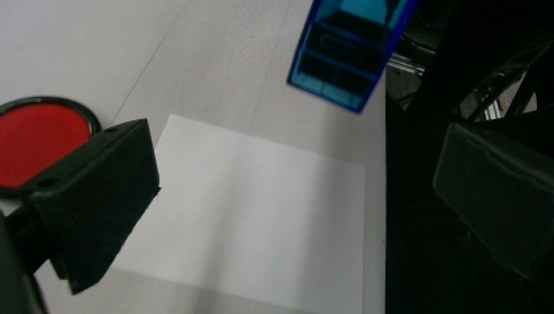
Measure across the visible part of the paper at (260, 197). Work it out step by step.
Physical size ≈ 10.2 cm
Edges: (236, 294), (274, 142)
Size in the image = √((274 − 236)² + (294 − 142)²) = 157 px
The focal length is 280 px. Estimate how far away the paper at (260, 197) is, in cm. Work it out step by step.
Distance from the camera = focal length × physical size / size in the image = 280 × 10.2 / 157 = 18.2 cm
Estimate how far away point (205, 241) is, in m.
0.166
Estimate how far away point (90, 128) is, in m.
0.171
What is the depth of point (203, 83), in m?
0.220
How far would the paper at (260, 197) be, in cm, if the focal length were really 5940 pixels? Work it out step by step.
Distance from the camera = focal length × physical size / size in the image = 5940 × 10.2 / 157 = 385.9 cm
